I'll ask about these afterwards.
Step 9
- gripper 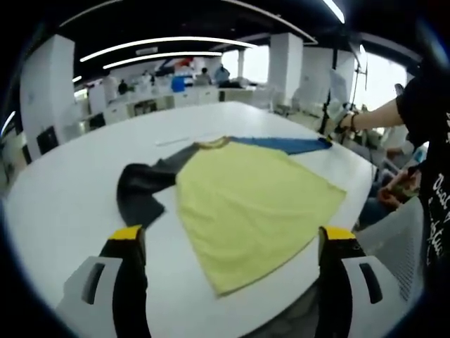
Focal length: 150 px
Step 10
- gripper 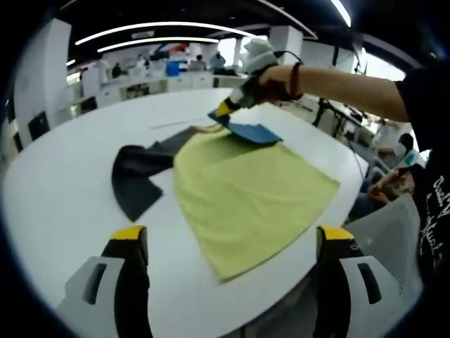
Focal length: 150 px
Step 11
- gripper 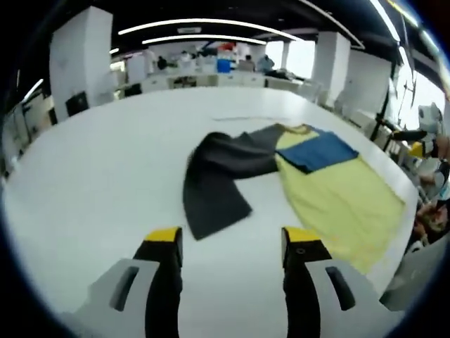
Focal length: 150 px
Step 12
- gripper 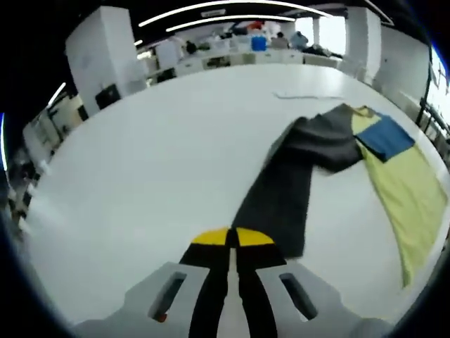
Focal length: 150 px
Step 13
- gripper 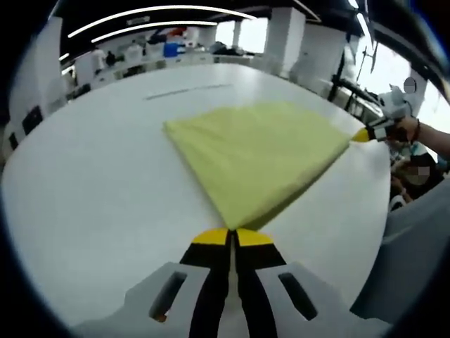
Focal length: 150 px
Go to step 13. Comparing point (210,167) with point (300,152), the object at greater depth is point (300,152).
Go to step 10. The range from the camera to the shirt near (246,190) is 0.292 meters.
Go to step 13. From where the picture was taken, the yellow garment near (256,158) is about 0.191 meters away.
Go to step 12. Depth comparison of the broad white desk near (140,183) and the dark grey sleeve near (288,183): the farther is the broad white desk.
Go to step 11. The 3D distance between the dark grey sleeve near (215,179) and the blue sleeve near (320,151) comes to 0.276 meters.
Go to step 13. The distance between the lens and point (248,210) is 0.134 meters.
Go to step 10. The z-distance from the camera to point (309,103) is 4.137 meters.
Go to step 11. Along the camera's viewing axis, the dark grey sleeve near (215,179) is 0.238 meters out.
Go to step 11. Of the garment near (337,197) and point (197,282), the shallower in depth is point (197,282).
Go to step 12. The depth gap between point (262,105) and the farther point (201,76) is 0.337 meters.
